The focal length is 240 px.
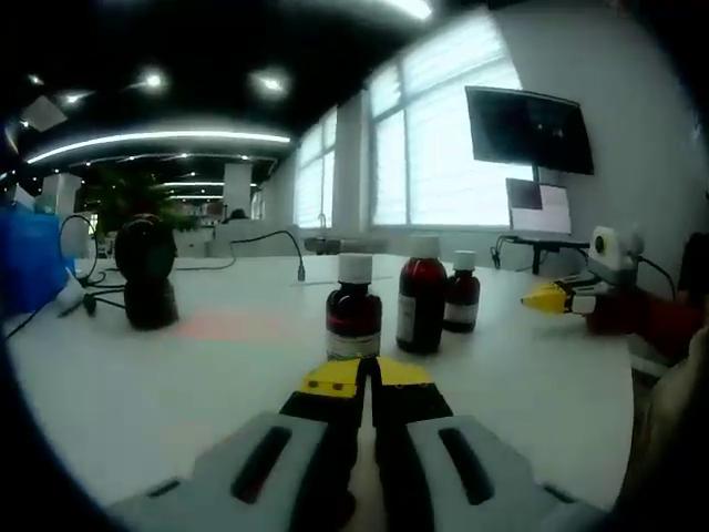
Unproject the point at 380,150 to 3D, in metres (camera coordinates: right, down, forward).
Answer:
(0.187, -1.104, 2.115)

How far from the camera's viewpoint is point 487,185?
127.9 cm

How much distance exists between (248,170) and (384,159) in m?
3.539

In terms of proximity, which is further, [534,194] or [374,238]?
[374,238]

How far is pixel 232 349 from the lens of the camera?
0.209 meters

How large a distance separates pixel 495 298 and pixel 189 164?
16.482ft

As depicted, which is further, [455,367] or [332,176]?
[332,176]

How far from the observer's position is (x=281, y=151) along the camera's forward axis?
383.9 cm

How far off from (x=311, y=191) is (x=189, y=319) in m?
3.496

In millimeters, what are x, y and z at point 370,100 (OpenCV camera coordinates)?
(100, -1785, 2135)

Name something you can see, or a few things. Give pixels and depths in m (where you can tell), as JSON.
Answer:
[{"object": "black scanner-like stand", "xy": [145, 286]}, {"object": "taller bottle", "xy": [421, 308], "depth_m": 0.210}, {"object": "white table", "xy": [199, 377], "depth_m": 0.152}, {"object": "small bottle", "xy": [461, 292], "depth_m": 0.253}]

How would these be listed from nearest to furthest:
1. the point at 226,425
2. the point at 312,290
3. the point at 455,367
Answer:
1. the point at 226,425
2. the point at 455,367
3. the point at 312,290

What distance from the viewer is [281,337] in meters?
0.254

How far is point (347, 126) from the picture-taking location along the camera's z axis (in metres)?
2.426

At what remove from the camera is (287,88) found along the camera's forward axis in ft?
7.542

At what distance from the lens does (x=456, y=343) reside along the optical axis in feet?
0.770

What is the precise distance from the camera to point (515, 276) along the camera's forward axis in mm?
641

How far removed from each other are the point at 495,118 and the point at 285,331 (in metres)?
1.036
